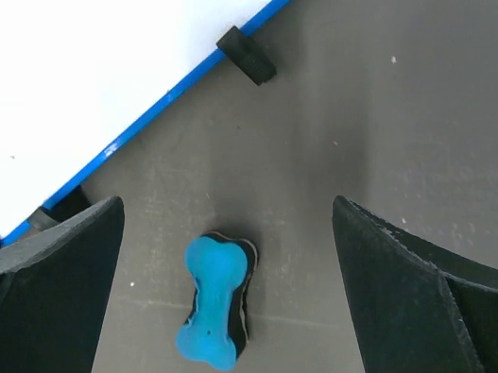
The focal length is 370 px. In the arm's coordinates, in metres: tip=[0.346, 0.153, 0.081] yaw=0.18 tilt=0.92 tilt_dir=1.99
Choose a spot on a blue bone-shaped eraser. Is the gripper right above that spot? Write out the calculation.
Blue bone-shaped eraser: at (220, 262)
Spot straight below the gripper: (263, 191)
Error right in the picture ≈ -0.019 m
Error up in the picture ≈ -0.035 m
Picture right, in the arm's axes = (cos(yaw), sin(yaw)) = (cos(0.18), sin(0.18)) = (0.984, 0.179)
Picture up, in the arm's axes = (-sin(yaw), cos(yaw)) = (-0.179, 0.984)
Move = error right × picture right + error up × picture up = -0.019 × (0.984, 0.179) + (-0.035) × (-0.179, 0.984) = (-0.012, -0.038) m
Goal = tip + move = (0.346, 0.153) + (-0.012, -0.038) = (0.334, 0.115) m
Length of the move = √((-0.012)² + (-0.038)²) = 0.040 m
Lined up (within 0.02 m)? 0.040 ≥ 0.02, so no
